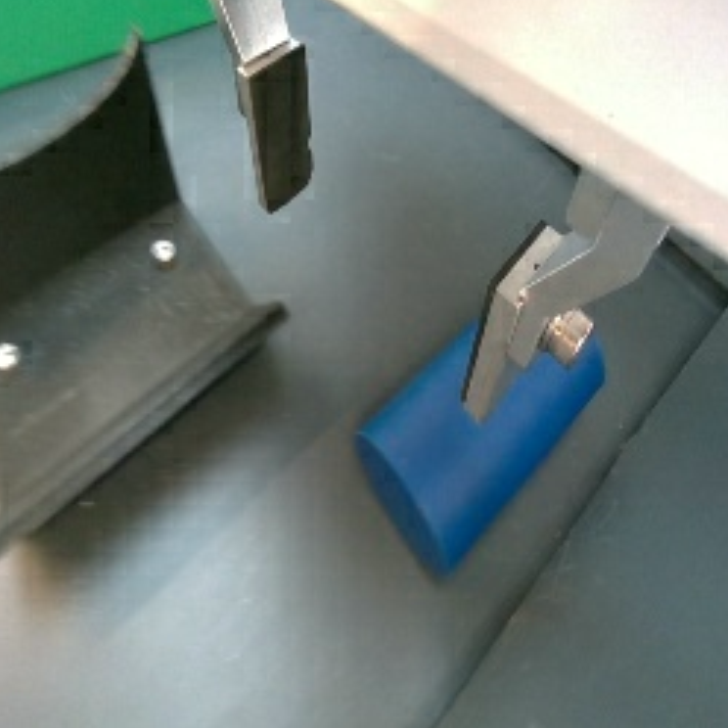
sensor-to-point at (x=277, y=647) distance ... 17 cm
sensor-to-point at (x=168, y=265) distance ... 22 cm
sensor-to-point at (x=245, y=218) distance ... 25 cm
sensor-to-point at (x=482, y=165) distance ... 28 cm
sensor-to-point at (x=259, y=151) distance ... 15 cm
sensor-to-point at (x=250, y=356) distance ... 22 cm
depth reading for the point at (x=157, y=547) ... 18 cm
